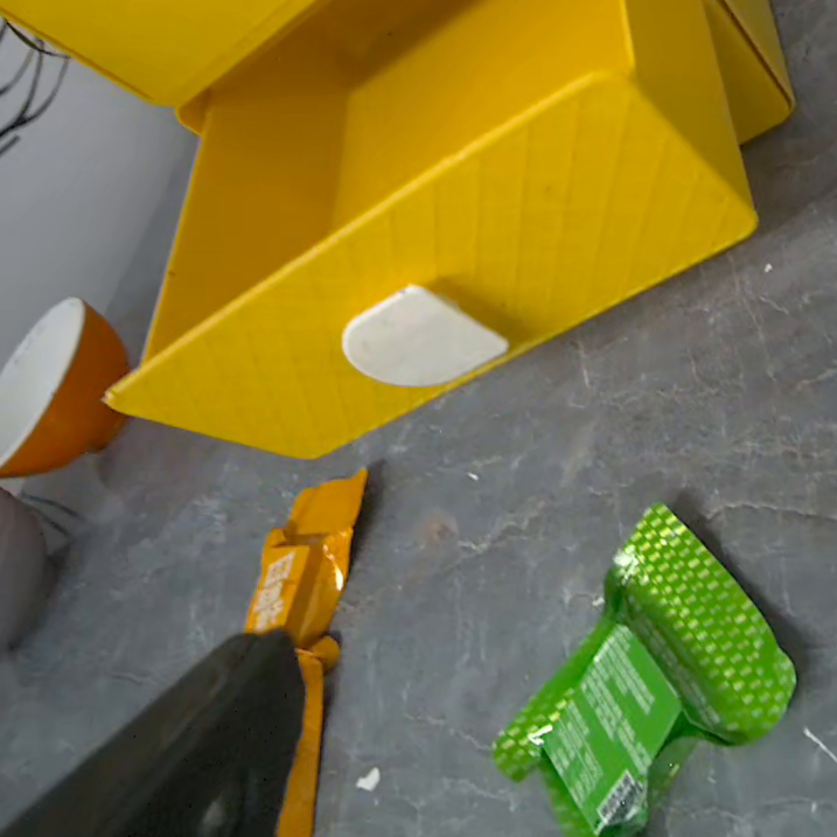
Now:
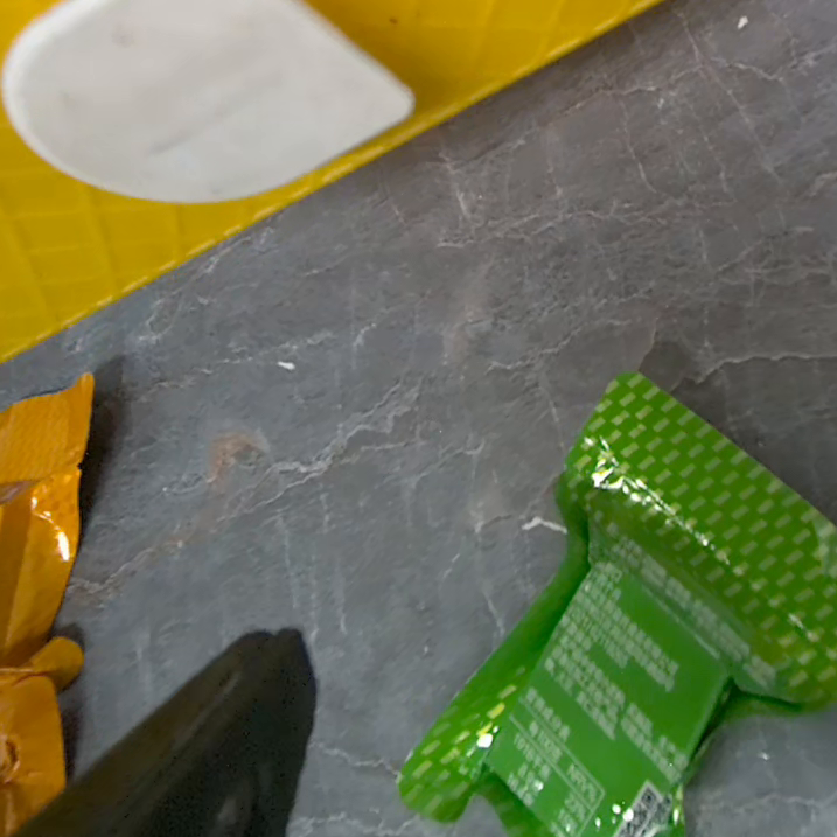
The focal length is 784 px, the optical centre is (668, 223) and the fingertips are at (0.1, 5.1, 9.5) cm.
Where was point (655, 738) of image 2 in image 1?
[635, 743]
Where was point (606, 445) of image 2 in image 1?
[640, 551]
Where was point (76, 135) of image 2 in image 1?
[366, 357]
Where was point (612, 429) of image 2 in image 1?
[644, 541]
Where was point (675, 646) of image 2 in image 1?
[654, 686]
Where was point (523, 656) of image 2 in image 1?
[571, 681]
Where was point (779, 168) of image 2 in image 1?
[776, 373]
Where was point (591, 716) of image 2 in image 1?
[602, 723]
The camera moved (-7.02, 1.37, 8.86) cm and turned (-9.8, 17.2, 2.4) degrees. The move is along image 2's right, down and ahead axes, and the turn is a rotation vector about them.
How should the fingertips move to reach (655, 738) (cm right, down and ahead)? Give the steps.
Same point in image 1: (635, 743)
Lens distortion: small
Without the rotation = (635, 743) rotated by (9.8, -17.2, -2.4) degrees = (422, 594)
Disparity in x = 422 − 655 = -233 px
Pixels from centre = 422 − 668 = -246 px
Depth = (focal length × move right − pixels from centre × move ahead) / disparity = (784 × (-7.02) − (-246) × 8.86) / (-233) = (-5503.68 − (-2179.56)) / (-233) = -3324.12 / (-233) = 14.3 cm
Right of the camera ≈ -0.2 cm
Down from the camera ≈ 8.8 cm
From the fingertips = (right, down, depth) − fingertips = (-0.2, 8.8, 14.3) − (0.1, 5.1, 9.5) = (-0.3, 3.7, 4.8) cm
Between the fingers? no
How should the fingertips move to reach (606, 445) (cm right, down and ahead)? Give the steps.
Same point in image 1: (640, 551)
Lens distortion: small
Without the rotation = (640, 551) rotated by (9.8, -17.2, -2.4) degrees = (414, 421)
Disparity in x = 414 − 606 = -192 px
Pixels from centre = 414 − 668 = -254 px
Depth = (focal length × move right − pixels from centre × move ahead) / disparity = (784 × (-7.02) − (-254) × 8.86) / (-192) = (-5503.68 − (-2250.44)) / (-192) = -3253.24 / (-192) = 16.9 cm
Right of the camera ≈ -1.3 cm
Down from the camera ≈ 4.5 cm
From the fingertips = (right, down, depth) − fingertips = (-1.3, 4.5, 16.9) − (0.1, 5.1, 9.5) = (-1.4, -0.6, 7.4) cm
Between the fingers? no
